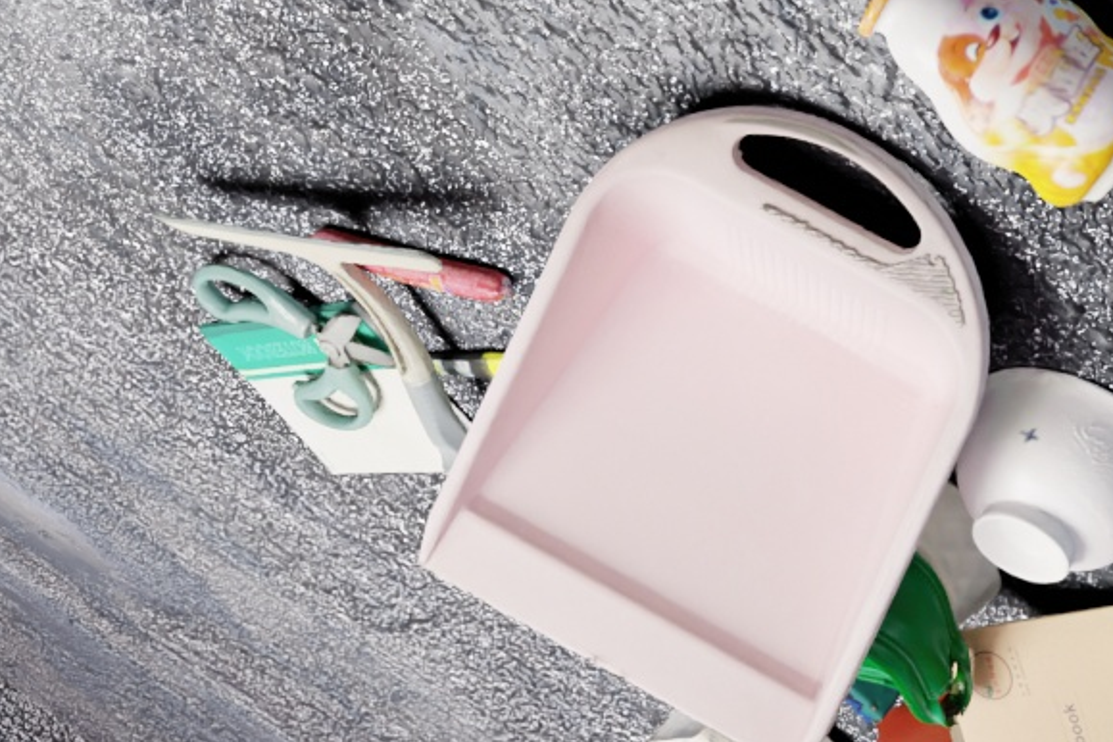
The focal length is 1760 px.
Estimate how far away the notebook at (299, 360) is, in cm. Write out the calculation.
Endpoints: (200, 326), (442, 470)
True span: about 19.3 cm
Span in pixels = sqrt((442 - 200)^2 + (470 - 326)^2) = 282 px
Depth = focal length * true span / span in pixels = 1760 * 19.3 / 282 = 120.5 cm
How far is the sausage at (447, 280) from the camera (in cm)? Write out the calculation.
Endpoints: (313, 236), (512, 287)
True span: about 11.8 cm
Span in pixels = sqrt((512 - 313)^2 + (287 - 236)^2) = 205 px
Depth = focal length * true span / span in pixels = 1760 * 11.8 / 205 = 101.3 cm
